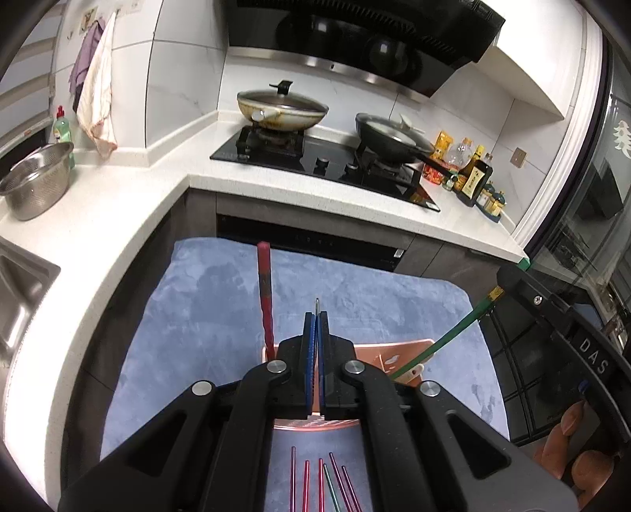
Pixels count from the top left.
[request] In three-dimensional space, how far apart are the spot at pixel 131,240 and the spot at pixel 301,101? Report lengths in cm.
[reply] 64.8cm
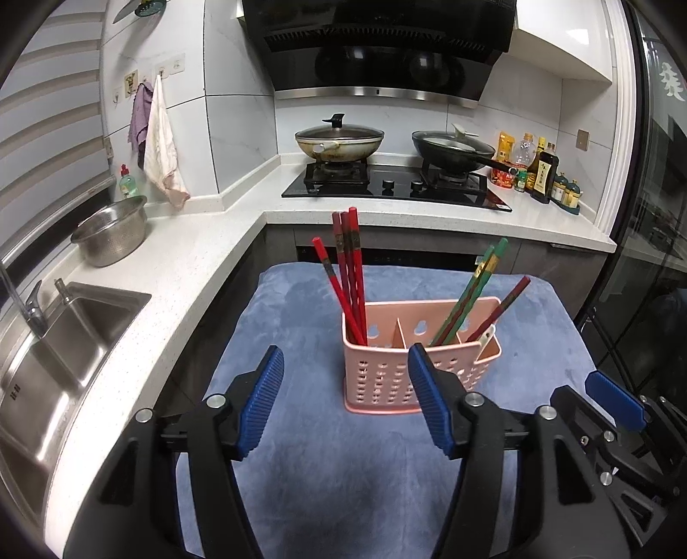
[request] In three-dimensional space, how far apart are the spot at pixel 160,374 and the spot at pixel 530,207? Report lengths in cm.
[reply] 118.0cm
